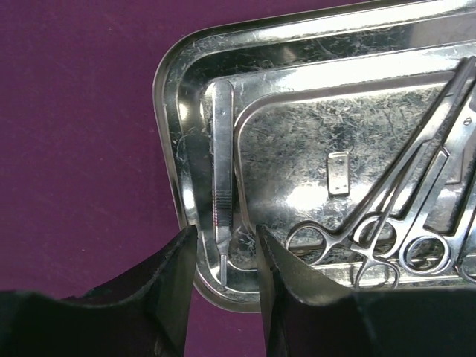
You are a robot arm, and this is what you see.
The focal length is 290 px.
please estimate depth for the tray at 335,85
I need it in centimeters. 15.1 centimetres
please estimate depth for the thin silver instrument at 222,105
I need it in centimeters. 15.8 centimetres
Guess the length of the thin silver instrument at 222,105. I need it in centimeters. 12.8 centimetres
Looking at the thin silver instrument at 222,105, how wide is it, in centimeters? 1.1 centimetres
